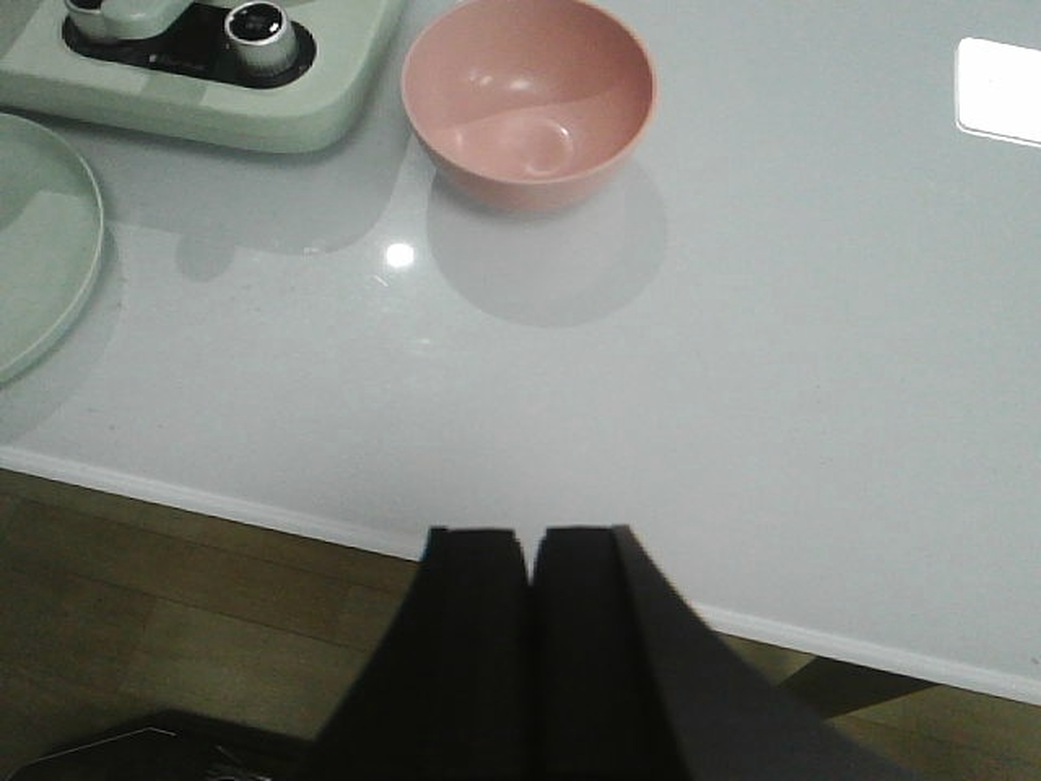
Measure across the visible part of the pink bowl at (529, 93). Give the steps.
Actual size ≈ 12.7 cm
Opposite edges: (404, 104), (653, 104)
Size in pixels = 653 − 404 = 249 px
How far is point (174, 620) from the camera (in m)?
1.083
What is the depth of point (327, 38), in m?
0.425
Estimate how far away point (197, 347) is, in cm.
41.3
